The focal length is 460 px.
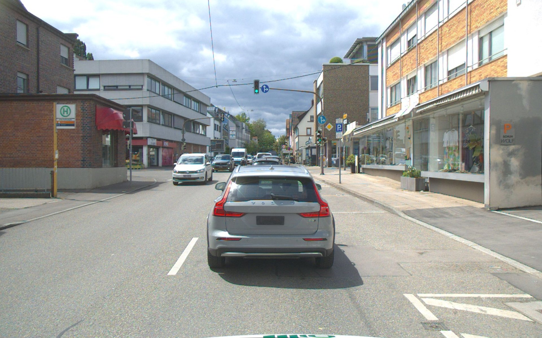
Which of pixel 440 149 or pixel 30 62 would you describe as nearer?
pixel 440 149

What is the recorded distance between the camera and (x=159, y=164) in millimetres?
59837

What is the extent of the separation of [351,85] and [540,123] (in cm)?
3878

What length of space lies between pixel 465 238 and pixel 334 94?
4244 cm

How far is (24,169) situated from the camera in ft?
69.3

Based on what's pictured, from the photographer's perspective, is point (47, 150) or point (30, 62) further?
point (30, 62)

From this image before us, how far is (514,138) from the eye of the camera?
12.3 m

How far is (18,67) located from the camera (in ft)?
88.3

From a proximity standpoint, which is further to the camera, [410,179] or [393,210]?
[410,179]

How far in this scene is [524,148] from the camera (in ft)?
40.4

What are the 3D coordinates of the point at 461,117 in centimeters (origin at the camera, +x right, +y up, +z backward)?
(792, 198, -1943)

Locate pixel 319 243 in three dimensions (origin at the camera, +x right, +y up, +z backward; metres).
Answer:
(0.57, -0.94, -5.82)

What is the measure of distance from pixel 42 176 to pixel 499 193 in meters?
19.0

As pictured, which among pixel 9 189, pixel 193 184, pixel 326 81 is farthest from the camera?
pixel 326 81

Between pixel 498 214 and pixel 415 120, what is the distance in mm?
9258

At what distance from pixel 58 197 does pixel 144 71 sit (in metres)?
38.8

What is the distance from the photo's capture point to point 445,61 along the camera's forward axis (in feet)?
74.4

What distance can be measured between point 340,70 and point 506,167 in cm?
3929

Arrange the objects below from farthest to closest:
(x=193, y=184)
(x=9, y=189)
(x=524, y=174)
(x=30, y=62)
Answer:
(x=30, y=62) → (x=193, y=184) → (x=9, y=189) → (x=524, y=174)

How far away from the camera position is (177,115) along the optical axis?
2578 inches

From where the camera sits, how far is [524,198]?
12.4 meters

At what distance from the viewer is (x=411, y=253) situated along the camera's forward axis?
7.82 metres

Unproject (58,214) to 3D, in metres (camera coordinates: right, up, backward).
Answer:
(-6.32, -1.35, -13.30)
